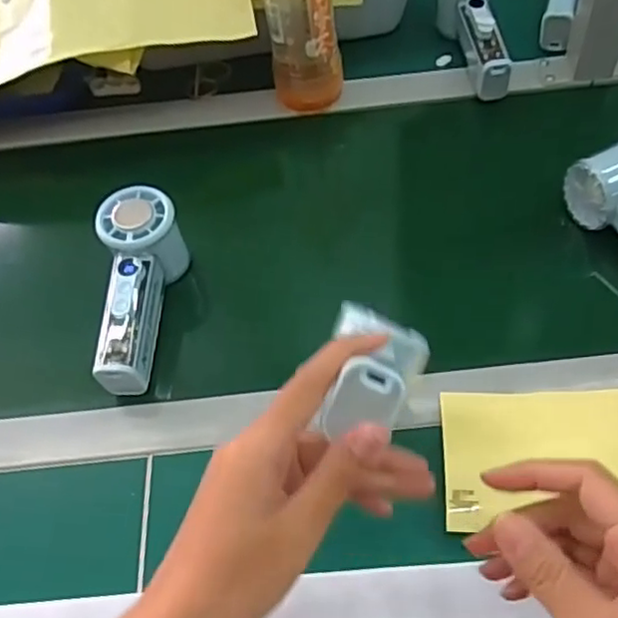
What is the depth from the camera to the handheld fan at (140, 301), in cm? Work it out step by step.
Edges: (143, 185), (139, 395)
Real size parallel to the image plane ≈ 15.9 cm
Apparent size = √((143 - 139)² + (395 - 185)²) = 210 px
Focal length ≈ 630 px
Distance = focal length × real size / apparent size = 630 × 15.9 / 210 = 47.7 cm
